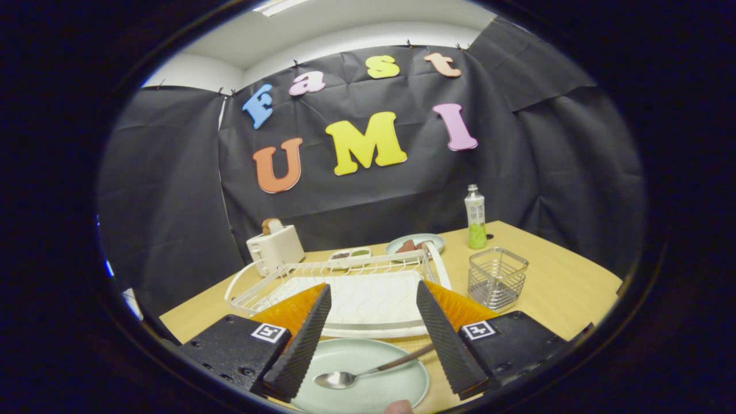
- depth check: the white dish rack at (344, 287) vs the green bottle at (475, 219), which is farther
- the green bottle
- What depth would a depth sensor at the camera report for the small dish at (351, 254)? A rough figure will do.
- around 69 cm
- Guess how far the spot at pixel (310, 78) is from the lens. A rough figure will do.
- around 79 cm
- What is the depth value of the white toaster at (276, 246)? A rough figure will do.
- around 54 cm
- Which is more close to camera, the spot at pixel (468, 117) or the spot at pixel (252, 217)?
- the spot at pixel (468, 117)
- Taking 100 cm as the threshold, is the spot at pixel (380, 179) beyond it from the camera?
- no
